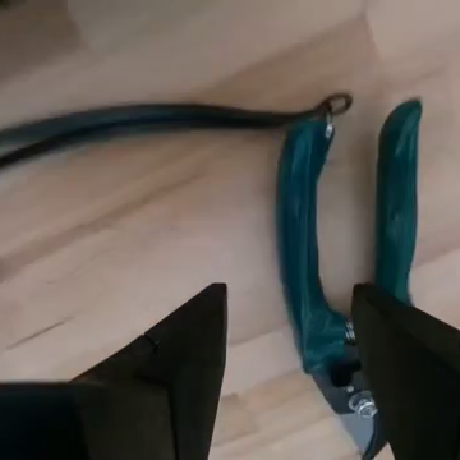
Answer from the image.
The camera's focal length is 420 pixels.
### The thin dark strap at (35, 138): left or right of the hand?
Left, as far as I can tell.

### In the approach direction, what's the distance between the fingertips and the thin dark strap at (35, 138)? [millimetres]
Estimated 26 millimetres.

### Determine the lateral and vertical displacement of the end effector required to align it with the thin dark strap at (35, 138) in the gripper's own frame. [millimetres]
It's 75 millimetres to the left and 40 millimetres up in the gripper's frame.

